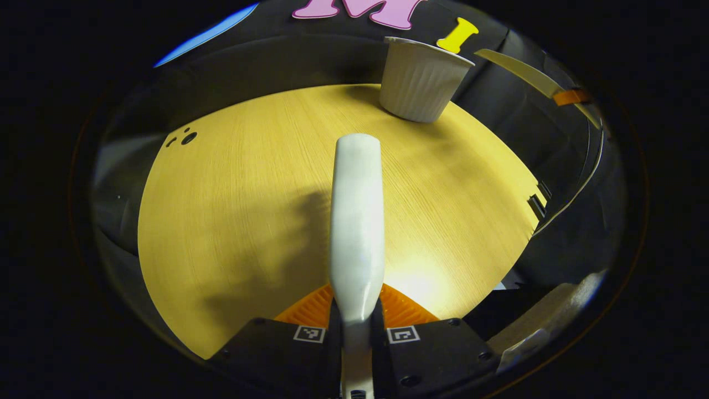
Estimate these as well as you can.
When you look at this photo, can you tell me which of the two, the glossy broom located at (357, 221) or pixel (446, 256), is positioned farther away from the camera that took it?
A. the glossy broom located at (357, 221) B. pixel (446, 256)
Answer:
B. pixel (446, 256)
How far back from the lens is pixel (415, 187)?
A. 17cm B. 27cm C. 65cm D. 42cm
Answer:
B. 27cm
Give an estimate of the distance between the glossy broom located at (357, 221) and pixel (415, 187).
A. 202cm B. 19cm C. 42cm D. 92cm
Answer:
B. 19cm
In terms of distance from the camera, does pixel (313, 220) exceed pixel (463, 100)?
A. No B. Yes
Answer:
A. No
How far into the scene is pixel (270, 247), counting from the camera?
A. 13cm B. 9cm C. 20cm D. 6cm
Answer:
C. 20cm
